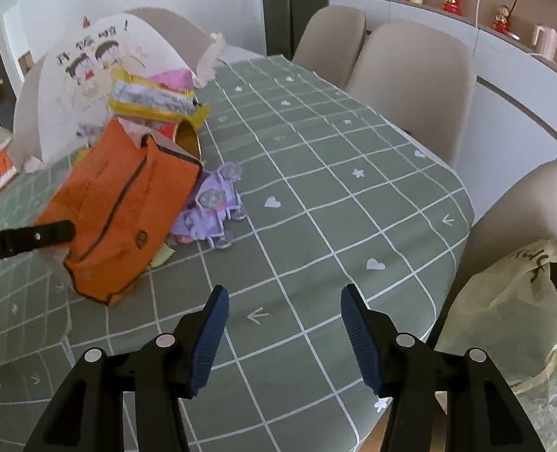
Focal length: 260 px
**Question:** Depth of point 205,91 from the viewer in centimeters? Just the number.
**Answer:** 42.8

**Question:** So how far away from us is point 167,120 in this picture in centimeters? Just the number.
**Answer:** 23.6

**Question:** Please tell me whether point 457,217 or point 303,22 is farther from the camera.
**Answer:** point 303,22

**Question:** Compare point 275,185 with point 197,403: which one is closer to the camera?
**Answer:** point 197,403

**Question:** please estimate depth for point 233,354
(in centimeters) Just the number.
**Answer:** 16.1

